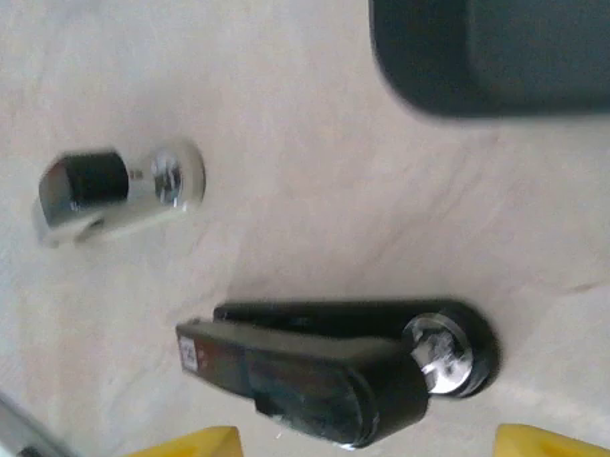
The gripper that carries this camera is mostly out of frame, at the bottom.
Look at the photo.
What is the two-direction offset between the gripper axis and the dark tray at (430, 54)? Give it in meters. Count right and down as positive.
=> 0.019, -0.058
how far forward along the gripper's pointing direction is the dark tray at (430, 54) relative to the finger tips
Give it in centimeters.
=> 9.7
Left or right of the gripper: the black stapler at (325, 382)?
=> left
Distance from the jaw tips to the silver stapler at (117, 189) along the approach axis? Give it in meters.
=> 0.163
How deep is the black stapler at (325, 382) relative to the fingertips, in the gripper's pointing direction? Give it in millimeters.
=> 52
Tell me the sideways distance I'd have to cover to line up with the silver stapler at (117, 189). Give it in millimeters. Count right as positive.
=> -114
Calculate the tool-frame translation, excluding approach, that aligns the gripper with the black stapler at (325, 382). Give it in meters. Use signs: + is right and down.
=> -0.011, 0.028
